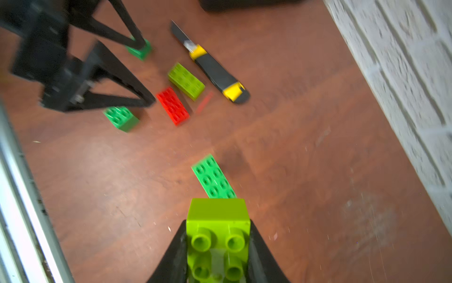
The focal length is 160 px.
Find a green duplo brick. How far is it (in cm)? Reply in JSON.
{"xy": [120, 116], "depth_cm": 26.0}
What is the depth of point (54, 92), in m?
0.13
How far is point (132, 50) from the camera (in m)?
0.29
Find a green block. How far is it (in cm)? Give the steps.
Position in the image: (181, 77)
Opposite edges: (179, 89), (192, 74)
Size in the image = √((192 - 179)² + (89 - 74)²) = 20 px
Physical size ≈ 3.6 cm
Distance from the camera = focal length × physical size / size in the image = 160 × 3.6 / 20 = 28.8 cm
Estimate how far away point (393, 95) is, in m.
0.37
